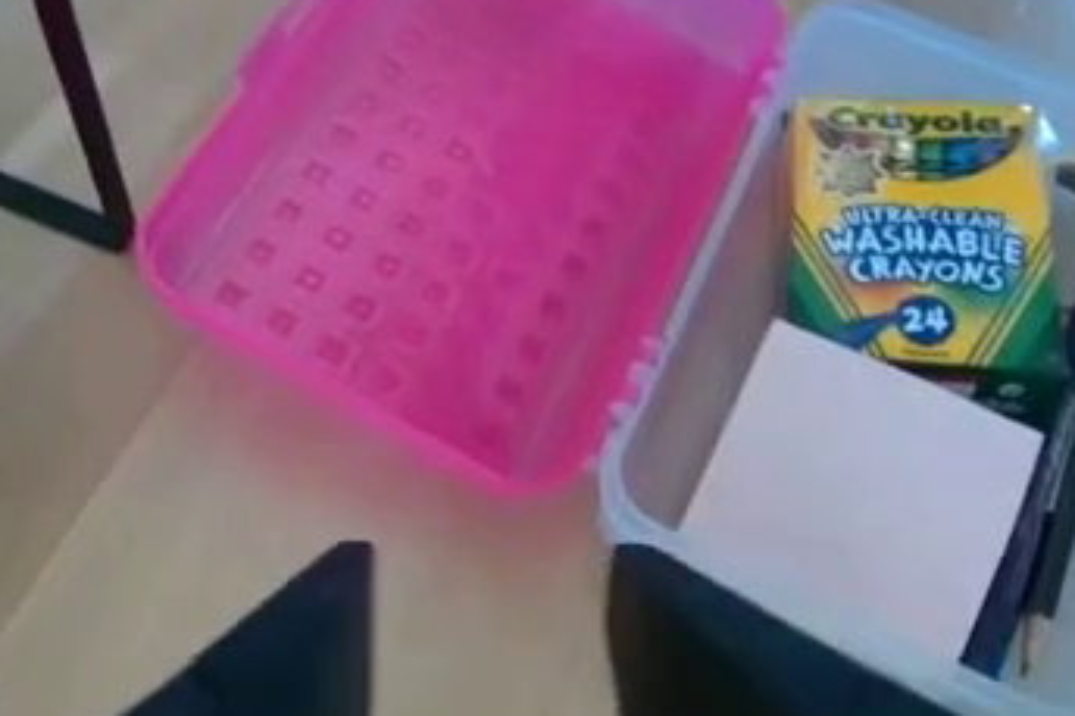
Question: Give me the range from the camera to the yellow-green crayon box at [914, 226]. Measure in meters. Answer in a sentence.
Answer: From the lens, the yellow-green crayon box at [914, 226] is about 0.295 m away.

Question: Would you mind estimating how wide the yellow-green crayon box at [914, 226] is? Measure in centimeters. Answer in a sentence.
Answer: The yellow-green crayon box at [914, 226] measures 7.2 cm across.

